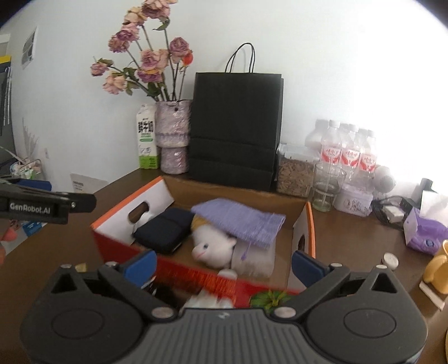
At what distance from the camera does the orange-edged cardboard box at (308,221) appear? 13.2in
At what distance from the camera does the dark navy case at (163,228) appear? 13.7in
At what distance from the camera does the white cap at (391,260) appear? 12.3in
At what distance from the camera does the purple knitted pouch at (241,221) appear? 13.7in
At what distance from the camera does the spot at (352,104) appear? 18.9in
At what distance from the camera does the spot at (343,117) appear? 20.2in
